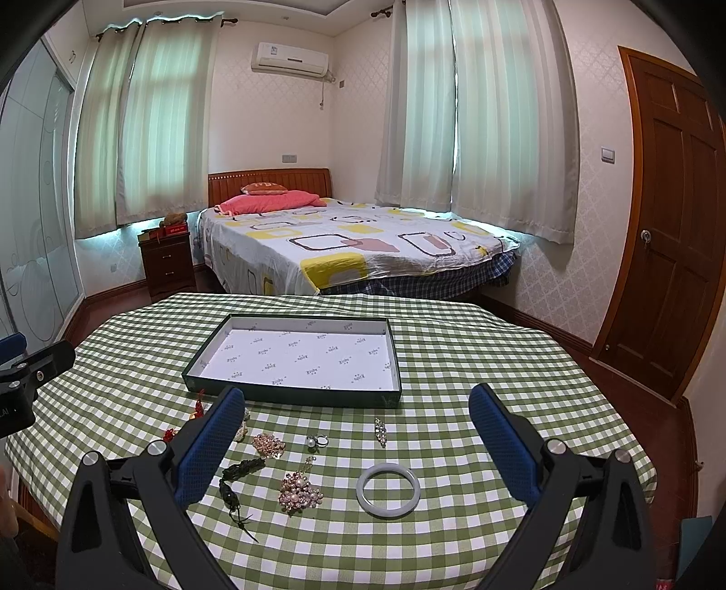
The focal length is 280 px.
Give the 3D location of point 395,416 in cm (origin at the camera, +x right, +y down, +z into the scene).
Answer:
(5.7, 14.4, 35.8)

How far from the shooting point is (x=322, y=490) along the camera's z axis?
0.254 m

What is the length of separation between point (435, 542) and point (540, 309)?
175.1 centimetres

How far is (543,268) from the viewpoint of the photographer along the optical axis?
1.426 meters

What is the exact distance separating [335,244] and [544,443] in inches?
37.14

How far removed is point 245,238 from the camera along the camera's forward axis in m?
1.110

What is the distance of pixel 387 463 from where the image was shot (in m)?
0.288

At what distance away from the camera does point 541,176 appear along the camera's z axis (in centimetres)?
119.5

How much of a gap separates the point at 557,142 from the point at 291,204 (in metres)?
2.068

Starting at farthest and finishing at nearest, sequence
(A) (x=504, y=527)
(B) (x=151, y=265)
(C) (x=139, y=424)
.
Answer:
(B) (x=151, y=265) → (C) (x=139, y=424) → (A) (x=504, y=527)

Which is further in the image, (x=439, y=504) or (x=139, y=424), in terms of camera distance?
(x=139, y=424)

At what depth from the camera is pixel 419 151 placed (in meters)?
1.811

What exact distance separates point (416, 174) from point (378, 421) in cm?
200.0

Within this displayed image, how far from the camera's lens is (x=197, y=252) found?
2.255 metres

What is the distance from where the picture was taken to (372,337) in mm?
541

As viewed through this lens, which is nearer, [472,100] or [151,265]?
[472,100]

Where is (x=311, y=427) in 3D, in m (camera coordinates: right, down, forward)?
(-0.056, 0.151, 0.339)

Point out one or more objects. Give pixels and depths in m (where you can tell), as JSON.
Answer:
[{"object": "bare tray", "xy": [291, 395], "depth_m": 0.362}, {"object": "pale bangle", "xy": [388, 490]}]
